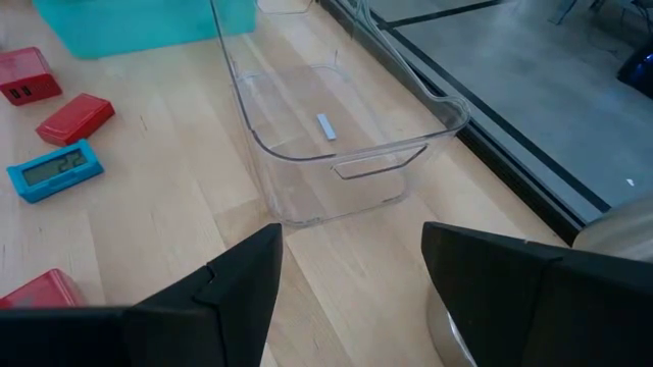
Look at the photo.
The sideways direction that takes the gripper away from the red block at pixel column 74, row 116 is right.
Side of the teal clock the gripper is on (as seen in the image): right
